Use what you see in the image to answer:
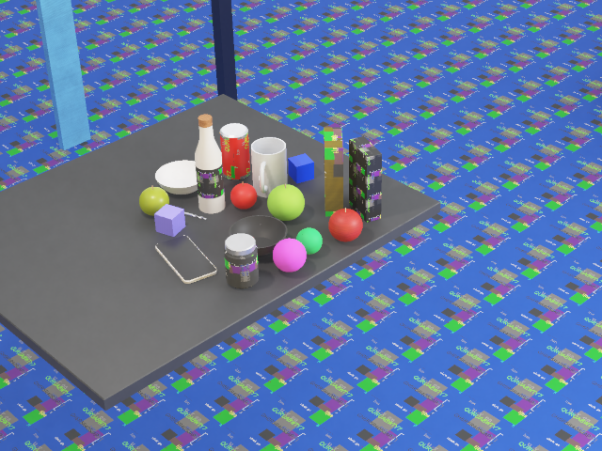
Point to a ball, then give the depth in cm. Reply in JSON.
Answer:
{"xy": [309, 240], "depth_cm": 245.3}

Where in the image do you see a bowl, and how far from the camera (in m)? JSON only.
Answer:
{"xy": [261, 230], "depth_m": 2.545}

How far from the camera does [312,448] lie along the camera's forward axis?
124.41 inches

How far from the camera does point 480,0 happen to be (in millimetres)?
5648

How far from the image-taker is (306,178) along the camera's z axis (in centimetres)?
273.4

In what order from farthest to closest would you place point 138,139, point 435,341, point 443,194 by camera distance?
point 443,194
point 435,341
point 138,139

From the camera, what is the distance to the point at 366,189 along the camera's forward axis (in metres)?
2.54

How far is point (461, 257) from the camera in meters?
3.88

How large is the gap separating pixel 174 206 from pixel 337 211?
0.40 m

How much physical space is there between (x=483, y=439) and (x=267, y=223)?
1035mm

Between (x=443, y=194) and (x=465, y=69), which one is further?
(x=465, y=69)

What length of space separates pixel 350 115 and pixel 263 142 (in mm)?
2071

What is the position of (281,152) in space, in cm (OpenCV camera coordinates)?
(-4.4, -16.5, 262.9)

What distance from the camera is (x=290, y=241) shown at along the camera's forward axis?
2407 millimetres

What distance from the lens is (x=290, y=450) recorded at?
3.16 metres

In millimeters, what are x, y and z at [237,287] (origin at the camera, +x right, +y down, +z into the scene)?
(-130, 129, 2388)

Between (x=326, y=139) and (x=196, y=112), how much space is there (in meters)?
0.60

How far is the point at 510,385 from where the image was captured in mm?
3350

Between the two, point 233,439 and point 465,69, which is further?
point 465,69
